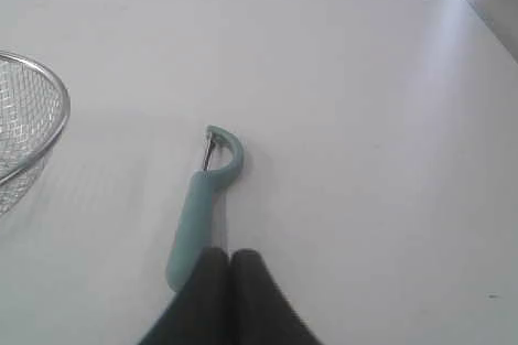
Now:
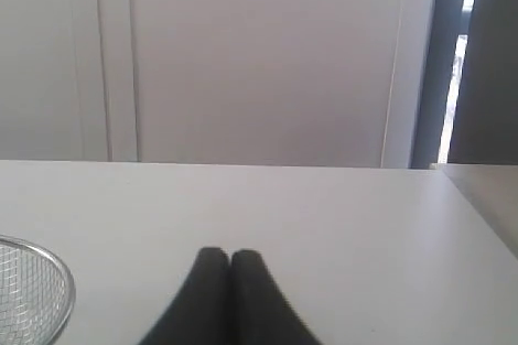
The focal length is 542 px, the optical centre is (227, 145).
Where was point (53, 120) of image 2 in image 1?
out of view
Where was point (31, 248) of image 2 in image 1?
[20, 61]
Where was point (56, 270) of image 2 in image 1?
[49, 83]
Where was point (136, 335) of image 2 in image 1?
[136, 151]
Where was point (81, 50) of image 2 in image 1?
out of view
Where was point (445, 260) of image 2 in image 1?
[456, 84]
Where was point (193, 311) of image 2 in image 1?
on the gripper
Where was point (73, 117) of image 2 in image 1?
out of view
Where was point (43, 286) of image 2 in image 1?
[36, 99]
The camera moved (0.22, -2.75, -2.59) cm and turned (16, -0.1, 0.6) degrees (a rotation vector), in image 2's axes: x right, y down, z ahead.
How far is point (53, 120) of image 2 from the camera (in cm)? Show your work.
In image 1: out of view, so can't triangulate
Depth by eye ~ 106.7 cm
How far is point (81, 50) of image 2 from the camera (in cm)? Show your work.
In image 1: out of view, so can't triangulate
Depth by eye ~ 102.1 cm
